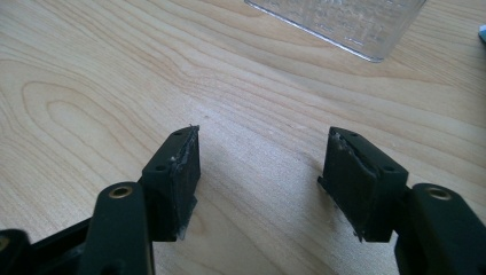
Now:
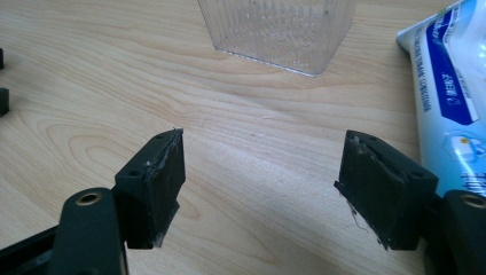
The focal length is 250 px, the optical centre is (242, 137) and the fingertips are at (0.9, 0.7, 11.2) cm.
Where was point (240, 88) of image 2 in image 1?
[274, 59]
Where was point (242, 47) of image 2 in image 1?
[283, 6]
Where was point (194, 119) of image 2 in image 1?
[208, 89]
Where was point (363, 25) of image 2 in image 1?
[437, 10]
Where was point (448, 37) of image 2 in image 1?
out of view
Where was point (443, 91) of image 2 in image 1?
out of view
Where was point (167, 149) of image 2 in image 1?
[188, 145]
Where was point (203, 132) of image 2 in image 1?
[220, 108]
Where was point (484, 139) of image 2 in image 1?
out of view
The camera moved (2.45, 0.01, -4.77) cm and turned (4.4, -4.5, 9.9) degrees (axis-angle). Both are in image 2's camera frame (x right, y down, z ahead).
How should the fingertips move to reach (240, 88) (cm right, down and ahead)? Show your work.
Match in image 1: (274, 59)
Lens distortion: small
Without the rotation = (274, 59) rotated by (-4.4, 4.5, -9.9) degrees = (281, 73)
Shift in x = 281 - 240 = 41 px
Pixels from centre = 281 - 242 = 39 px
Depth = (focal length × move right - pixels from centre × move ahead) / shift = (250 × 2.45 - 39 × (-4.77)) / 41 = (612.5 - (-186.03)) / 41 = 798.53 / 41 = 19.5 cm
Right of the camera = (x - centre x) × depth / focal length = (240 - 242) × 19.5 / 250 = -0.2 cm
Down from the camera = (y - centre y) × depth / focal length = (88 - 137) × 19.5 / 250 = -3.8 cm
From the fingertips = (right, down, depth) - fingertips = (-0.2, -3.8, 19.5) - (0.9, 0.7, 11.2) = (-1.1, -4.5, 8.3) cm
Between the fingers? no
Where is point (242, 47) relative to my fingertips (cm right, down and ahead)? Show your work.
Match in image 1: (283, 6)
Lens distortion: small
Without the rotation = (283, 6) rotated by (-4.4, 4.5, -9.9) degrees = (280, 22)
Shift in x = 280 - 242 = 38 px
Pixels from centre = 280 - 242 = 38 px
Depth = (focal length × move right - pixels from centre × move ahead) / shift = (250 × 2.45 - 38 × (-4.77)) / 38 = (612.5 - (-181.26)) / 38 = 793.76 / 38 = 20.9 cm
Right of the camera = (x - centre x) × depth / focal length = (242 - 242) × 20.9 / 250 = 0.0 cm
Down from the camera = (y - centre y) × depth / focal length = (47 - 137) × 20.9 / 250 = -7.5 cm
From the fingertips = (right, down, depth) - fingertips = (0.0, -7.5, 20.9) - (0.9, 0.7, 11.2) = (-0.9, -8.2, 9.7) cm
Between the fingers? no
